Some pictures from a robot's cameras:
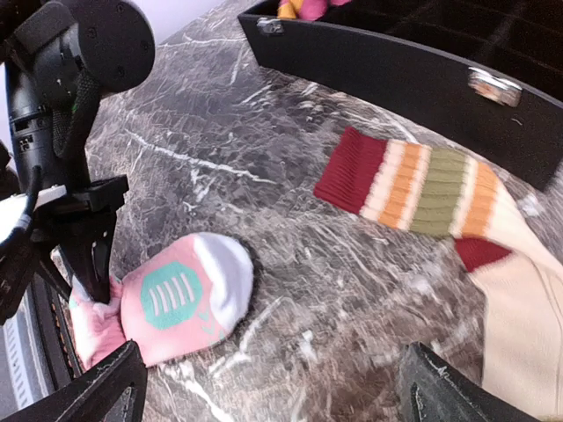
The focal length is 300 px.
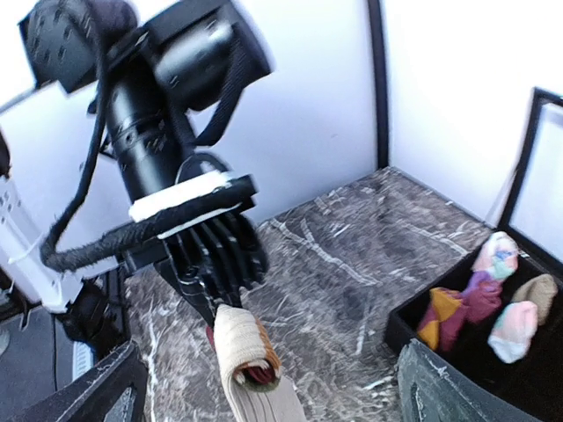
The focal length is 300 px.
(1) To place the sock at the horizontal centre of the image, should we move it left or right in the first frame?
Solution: right
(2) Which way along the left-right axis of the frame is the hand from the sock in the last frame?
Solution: left
